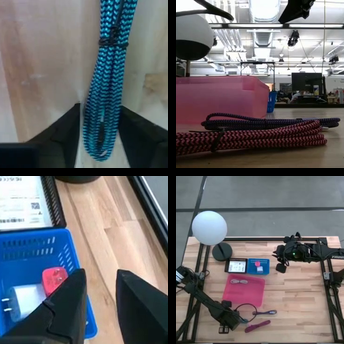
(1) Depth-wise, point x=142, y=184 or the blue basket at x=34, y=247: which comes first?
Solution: The blue basket at x=34, y=247
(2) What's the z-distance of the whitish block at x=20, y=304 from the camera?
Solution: 335 mm
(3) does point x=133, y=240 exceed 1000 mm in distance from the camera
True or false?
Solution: False
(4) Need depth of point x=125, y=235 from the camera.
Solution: 479 mm
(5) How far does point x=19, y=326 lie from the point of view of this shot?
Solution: 64 mm
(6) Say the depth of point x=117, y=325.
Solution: 400 mm
